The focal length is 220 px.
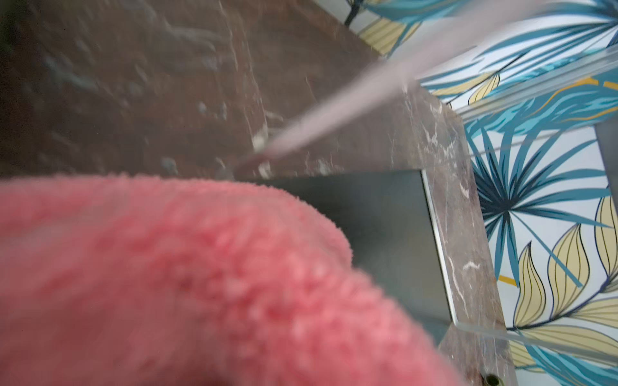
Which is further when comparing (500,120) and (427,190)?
(500,120)

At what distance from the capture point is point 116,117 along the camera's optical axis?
10.0 cm

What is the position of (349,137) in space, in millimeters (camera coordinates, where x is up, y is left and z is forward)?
(53, -42, 223)

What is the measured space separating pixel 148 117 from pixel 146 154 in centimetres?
1.8

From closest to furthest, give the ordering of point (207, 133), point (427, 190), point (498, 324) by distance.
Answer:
point (207, 133) < point (427, 190) < point (498, 324)

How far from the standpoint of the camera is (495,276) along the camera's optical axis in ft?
2.010

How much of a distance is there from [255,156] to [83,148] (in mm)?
80

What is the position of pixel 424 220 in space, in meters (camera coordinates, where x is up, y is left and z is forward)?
(-0.038, -0.170, 0.317)

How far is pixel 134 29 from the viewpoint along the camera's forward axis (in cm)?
11.0

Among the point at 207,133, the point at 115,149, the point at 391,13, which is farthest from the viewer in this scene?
the point at 391,13

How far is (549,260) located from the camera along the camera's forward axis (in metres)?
0.531

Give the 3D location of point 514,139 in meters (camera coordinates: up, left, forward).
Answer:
(0.131, -0.548, 0.573)

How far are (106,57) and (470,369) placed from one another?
0.525 metres

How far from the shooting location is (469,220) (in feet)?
1.578

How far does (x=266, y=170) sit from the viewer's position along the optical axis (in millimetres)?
149

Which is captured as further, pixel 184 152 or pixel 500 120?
pixel 500 120

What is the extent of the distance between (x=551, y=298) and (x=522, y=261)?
90 millimetres

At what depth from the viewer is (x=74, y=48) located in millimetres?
94

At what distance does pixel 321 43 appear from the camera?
0.217 metres

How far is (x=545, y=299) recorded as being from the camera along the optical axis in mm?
540

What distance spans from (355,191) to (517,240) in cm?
63.6

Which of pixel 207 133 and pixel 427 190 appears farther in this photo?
pixel 427 190
